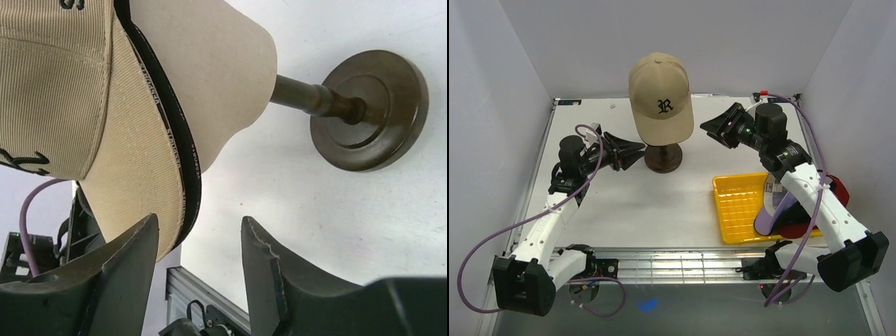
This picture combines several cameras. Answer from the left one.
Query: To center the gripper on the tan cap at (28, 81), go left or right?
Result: Hmm, left.
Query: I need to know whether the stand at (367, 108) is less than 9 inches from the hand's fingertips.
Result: No.
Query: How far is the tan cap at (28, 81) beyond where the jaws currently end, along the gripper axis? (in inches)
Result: 2.3 inches more.
